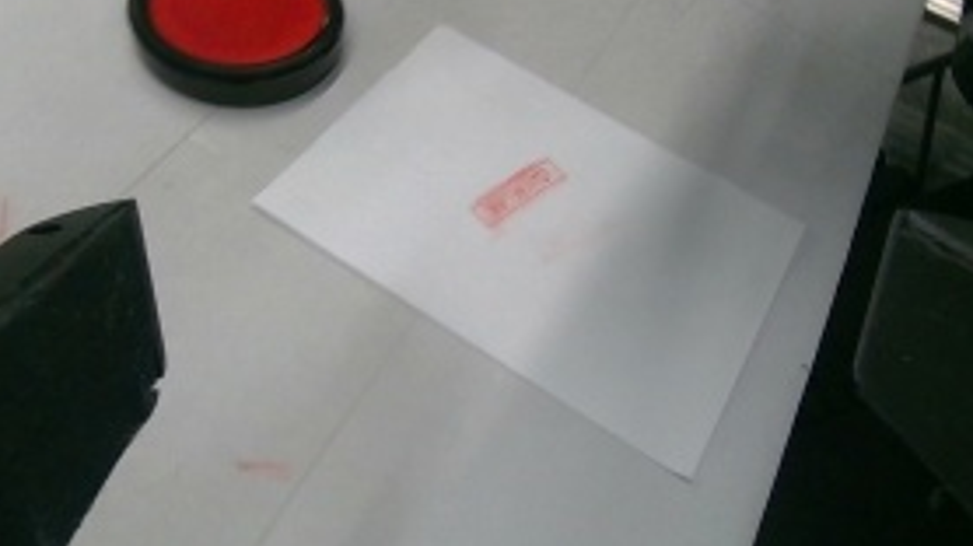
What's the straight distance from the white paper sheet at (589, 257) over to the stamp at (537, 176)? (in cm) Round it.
Approx. 3 cm.

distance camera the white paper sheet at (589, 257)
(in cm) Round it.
Approx. 24 cm.

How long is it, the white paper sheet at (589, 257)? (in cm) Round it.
Approx. 15 cm.

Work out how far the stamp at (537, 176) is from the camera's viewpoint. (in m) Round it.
Approx. 0.25 m.

